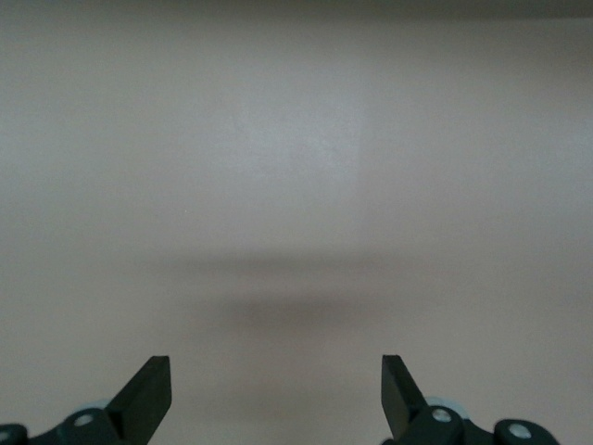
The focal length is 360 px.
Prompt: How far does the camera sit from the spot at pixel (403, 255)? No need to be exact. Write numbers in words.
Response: fifty-nine centimetres

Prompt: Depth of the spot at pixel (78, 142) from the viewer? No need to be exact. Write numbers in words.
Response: fifty-six centimetres

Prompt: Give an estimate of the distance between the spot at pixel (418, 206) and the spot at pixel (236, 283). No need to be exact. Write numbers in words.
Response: thirty-two centimetres

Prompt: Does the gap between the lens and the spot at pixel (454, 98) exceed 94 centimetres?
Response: no

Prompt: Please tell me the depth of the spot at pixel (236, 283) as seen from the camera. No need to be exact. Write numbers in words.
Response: fifty-eight centimetres

